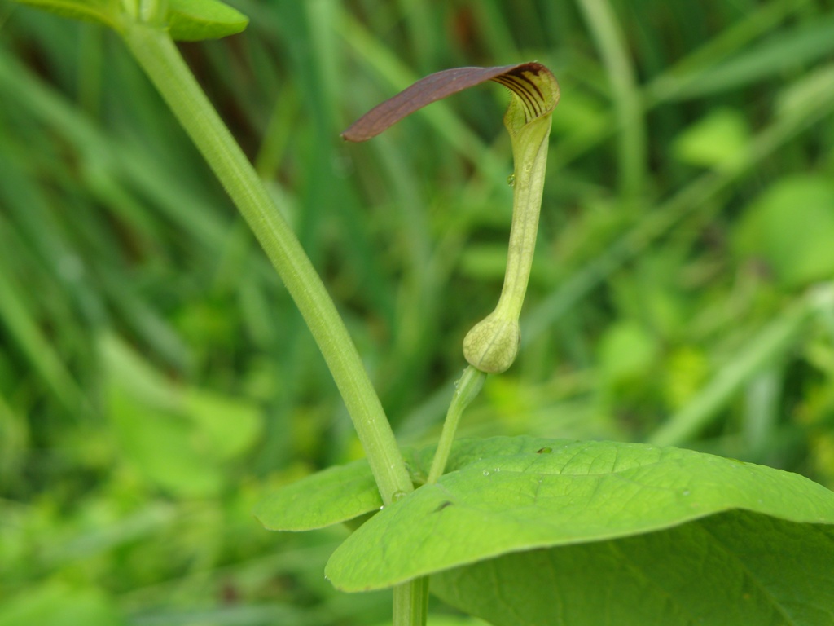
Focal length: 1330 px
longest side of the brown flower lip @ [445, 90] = 2 cm.
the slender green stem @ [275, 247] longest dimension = 6 cm.
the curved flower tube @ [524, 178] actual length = 3 cm.
